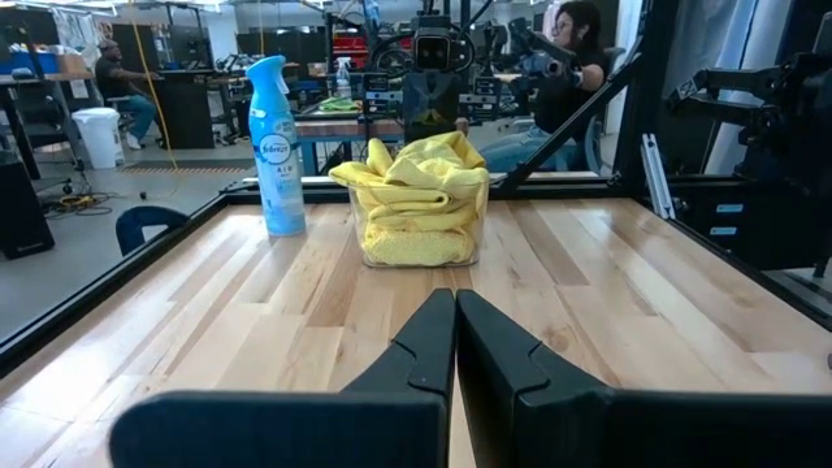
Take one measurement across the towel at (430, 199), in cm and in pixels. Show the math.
Real size ≈ 15.0 cm
Edges: (360, 206), (486, 194)
Size in pixels = sqrt((486 - 360)^2 + (206 - 194)^2) = 127 px
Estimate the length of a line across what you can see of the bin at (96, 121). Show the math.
Real size ≈ 57.9 cm
Edges: (94, 108), (101, 168)
Size in pixels = sqrt((101 - 94)^2 + (168 - 108)^2) = 60 px
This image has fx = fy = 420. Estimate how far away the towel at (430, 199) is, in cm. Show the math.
Distance from the camera = focal length * real size / size in pixels = 420 * 15.0 / 127 = 49.6 cm
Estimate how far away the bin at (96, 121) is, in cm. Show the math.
Distance from the camera = focal length * real size / size in pixels = 420 * 57.9 / 60 = 405.3 cm
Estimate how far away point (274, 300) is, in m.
0.456
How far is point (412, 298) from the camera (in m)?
0.456
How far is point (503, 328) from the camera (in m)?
0.081
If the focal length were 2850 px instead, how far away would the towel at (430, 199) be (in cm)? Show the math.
Distance from the camera = focal length * real size / size in pixels = 2850 * 15.0 / 127 = 336.6 cm
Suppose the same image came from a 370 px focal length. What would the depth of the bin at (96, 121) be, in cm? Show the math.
Distance from the camera = focal length * real size / size in pixels = 370 * 57.9 / 60 = 357.1 cm
